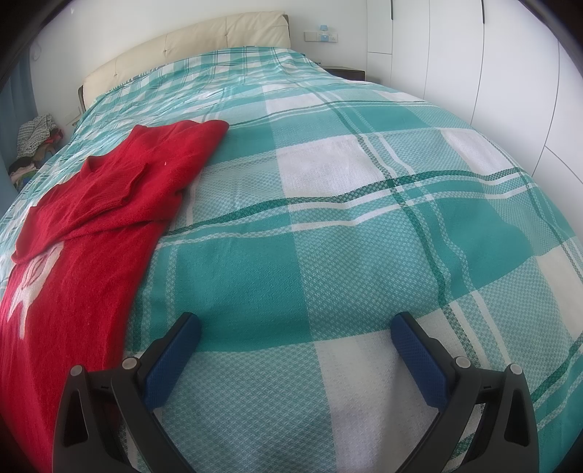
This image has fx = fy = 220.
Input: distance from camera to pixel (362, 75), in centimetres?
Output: 111.3 cm
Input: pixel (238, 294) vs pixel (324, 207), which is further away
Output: Pixel (324, 207)
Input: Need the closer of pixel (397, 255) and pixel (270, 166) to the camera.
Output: Pixel (397, 255)
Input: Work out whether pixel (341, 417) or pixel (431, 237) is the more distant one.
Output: Pixel (431, 237)
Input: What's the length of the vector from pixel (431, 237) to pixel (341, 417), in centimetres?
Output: 11.0 cm
